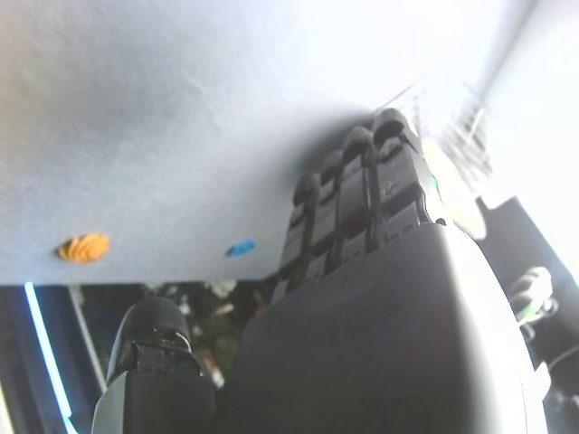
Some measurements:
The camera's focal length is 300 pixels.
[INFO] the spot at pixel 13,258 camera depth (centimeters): 24.9
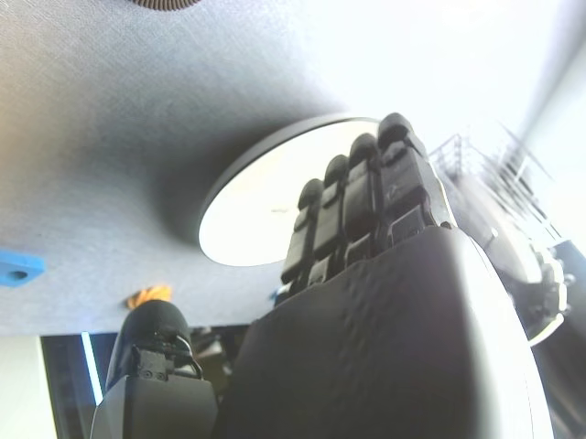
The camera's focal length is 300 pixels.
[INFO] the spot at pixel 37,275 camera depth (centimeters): 19.2
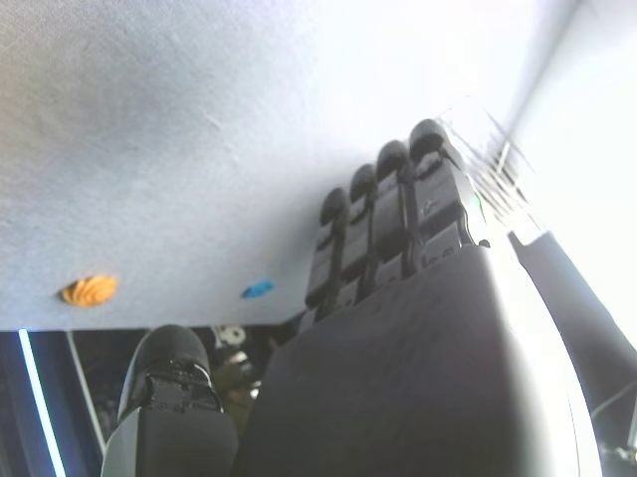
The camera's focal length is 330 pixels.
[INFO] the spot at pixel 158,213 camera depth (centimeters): 25.6
